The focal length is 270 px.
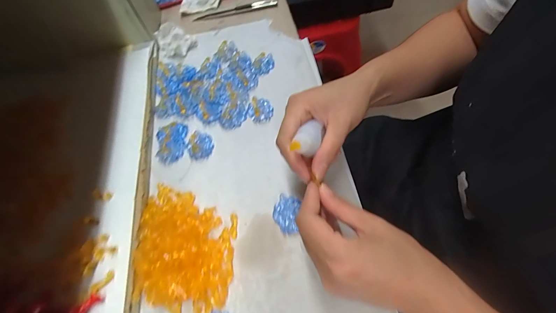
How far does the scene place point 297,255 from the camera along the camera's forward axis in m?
0.248

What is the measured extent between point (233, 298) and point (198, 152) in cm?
15.8

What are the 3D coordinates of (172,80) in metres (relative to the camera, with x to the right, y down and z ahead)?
(-0.148, -0.107, 0.377)

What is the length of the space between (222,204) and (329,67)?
71.2 cm

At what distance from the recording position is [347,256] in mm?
168

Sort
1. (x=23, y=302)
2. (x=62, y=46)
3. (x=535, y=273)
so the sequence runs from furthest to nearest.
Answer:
1. (x=62, y=46)
2. (x=23, y=302)
3. (x=535, y=273)

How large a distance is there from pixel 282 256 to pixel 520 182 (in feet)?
0.627

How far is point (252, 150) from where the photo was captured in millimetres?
313

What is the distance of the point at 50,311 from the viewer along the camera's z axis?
8.61 inches

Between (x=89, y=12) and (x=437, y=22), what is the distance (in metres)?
0.490

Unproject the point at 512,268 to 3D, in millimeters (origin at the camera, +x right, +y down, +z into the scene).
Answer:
(165, 79, 189)

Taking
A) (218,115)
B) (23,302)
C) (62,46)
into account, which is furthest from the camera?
(62,46)

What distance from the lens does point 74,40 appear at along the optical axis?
0.436m

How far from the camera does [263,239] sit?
0.257 m

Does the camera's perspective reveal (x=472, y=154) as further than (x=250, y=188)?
No

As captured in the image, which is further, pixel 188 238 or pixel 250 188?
pixel 250 188

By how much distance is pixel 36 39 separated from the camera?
41.4cm

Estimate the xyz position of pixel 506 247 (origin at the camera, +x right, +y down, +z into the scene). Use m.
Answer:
(0.165, 0.066, 0.193)

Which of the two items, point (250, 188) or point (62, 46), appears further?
point (62, 46)

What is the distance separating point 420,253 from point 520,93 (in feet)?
0.462

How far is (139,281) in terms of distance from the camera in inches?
9.30

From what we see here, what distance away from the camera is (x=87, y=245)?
0.828 feet

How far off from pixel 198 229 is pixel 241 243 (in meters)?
0.042
